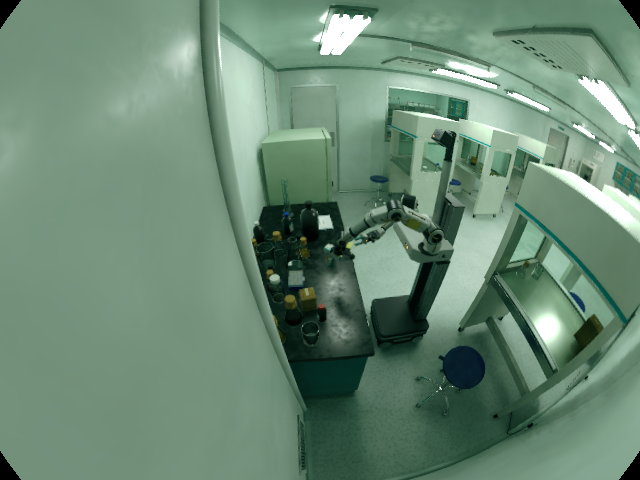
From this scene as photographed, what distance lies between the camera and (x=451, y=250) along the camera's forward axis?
117.8 cm

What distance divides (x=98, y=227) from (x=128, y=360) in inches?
4.42

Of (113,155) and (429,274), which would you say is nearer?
(113,155)

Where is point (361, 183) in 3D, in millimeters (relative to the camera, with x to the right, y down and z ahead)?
(816, -1111, 4401)

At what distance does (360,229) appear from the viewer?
3.728 ft

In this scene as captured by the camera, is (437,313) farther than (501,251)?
Yes

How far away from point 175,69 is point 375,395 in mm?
2004

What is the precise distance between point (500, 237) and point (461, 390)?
282.1 centimetres

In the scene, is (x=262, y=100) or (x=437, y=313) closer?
(x=437, y=313)

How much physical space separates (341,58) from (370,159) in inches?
81.12

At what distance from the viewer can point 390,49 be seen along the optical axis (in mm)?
1692

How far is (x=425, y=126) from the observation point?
8.570 feet

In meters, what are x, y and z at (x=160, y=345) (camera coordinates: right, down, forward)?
(-0.163, 0.108, 0.180)

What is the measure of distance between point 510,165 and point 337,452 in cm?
461.9

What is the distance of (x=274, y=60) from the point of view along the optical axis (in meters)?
2.267

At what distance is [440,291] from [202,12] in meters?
2.757

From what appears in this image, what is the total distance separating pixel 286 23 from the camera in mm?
1009

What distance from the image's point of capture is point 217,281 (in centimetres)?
35.3

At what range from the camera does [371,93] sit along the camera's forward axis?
133.44 inches

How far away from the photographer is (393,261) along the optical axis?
2.755m

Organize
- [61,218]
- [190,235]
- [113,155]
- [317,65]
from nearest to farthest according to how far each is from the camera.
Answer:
1. [61,218]
2. [113,155]
3. [190,235]
4. [317,65]

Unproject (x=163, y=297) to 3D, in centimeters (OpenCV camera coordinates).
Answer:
(-16.7, 6.1, 20.2)

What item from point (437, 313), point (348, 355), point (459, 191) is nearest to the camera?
point (348, 355)
